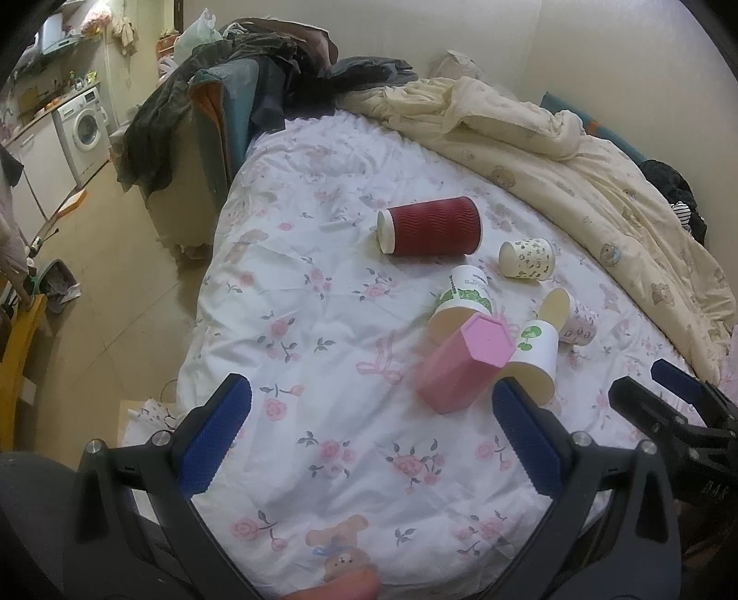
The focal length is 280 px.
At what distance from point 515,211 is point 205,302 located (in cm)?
53.4

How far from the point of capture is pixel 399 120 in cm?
64.2

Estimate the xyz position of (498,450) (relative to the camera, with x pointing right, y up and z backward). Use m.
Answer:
(0.124, -0.150, -0.227)

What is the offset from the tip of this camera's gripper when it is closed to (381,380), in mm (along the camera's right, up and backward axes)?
(10, -46, -134)

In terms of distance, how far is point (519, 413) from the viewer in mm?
81

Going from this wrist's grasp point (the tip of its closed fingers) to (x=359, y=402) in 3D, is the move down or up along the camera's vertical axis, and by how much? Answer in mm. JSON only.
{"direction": "down", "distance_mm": 61}

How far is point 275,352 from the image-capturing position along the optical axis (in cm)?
26.0

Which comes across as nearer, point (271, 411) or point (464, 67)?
point (271, 411)

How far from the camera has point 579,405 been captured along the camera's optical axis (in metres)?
0.258

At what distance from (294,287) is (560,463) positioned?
0.283 meters

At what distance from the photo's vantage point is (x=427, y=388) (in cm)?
24.8

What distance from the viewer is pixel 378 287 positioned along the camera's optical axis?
13.25 inches

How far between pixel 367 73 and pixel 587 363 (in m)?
1.022

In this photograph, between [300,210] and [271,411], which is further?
[300,210]

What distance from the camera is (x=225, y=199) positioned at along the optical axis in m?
0.487

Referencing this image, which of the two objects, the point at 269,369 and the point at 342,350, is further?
the point at 342,350

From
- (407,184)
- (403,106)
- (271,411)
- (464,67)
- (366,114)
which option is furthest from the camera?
(464,67)

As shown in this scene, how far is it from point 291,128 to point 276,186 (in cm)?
25.8

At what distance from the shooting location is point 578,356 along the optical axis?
0.309m

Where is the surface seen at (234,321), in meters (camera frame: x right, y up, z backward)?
(-0.131, -0.025, -0.249)

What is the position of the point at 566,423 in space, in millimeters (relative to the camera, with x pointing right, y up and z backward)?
(220, -144, -241)

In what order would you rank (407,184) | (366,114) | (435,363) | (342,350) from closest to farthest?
(435,363), (342,350), (407,184), (366,114)

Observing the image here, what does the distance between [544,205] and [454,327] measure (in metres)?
0.402

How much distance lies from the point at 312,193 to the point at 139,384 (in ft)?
2.448

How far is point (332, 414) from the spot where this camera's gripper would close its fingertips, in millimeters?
123

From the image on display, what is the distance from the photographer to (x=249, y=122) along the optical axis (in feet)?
1.681

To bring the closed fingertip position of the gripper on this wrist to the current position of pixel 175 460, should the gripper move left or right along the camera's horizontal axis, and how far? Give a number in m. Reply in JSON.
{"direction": "left", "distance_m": 0.053}
